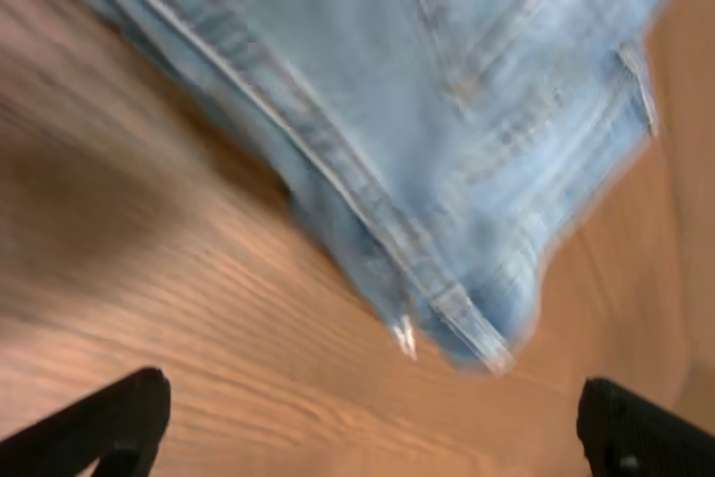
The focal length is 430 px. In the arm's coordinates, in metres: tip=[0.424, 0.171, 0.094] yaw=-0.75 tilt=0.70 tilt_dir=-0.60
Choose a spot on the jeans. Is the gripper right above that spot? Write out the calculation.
Jeans: pixel (454, 158)
Where the gripper would land: (209, 257)
Gap right in the picture ≈ 0.064 m
Gap up in the picture ≈ 0.041 m
Picture right, in the arm's axes = (cos(yaw), sin(yaw)) = (cos(-0.75), sin(-0.75)) = (0.732, -0.682)
Picture up, in the arm's axes = (-sin(yaw), cos(yaw)) = (0.682, 0.732)
Move = gap right × picture right + gap up × picture up = 0.064 × (0.732, -0.682) + 0.041 × (0.682, 0.732) = (0.075, -0.014) m
New position = tip + move = (0.424, 0.171) + (0.075, -0.014) = (0.499, 0.157) m
Distance to move = √(0.075² + (-0.014)²) = 0.076 m
Lined up (within 0.02 m)? 0.076 ≥ 0.02, so no
